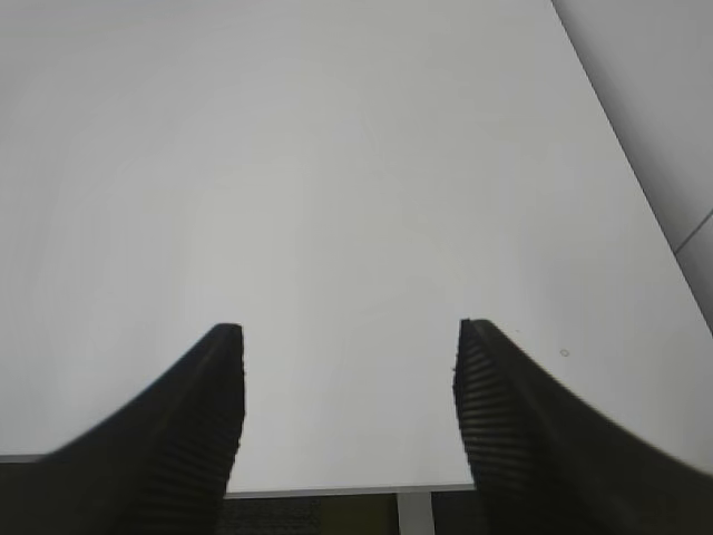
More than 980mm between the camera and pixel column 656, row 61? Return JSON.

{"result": false}

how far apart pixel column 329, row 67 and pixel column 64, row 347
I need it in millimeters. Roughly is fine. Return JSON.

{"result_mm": 357}

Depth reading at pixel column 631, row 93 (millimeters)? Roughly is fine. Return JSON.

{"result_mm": 547}

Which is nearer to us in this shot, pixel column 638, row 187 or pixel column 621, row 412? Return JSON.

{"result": "pixel column 621, row 412"}

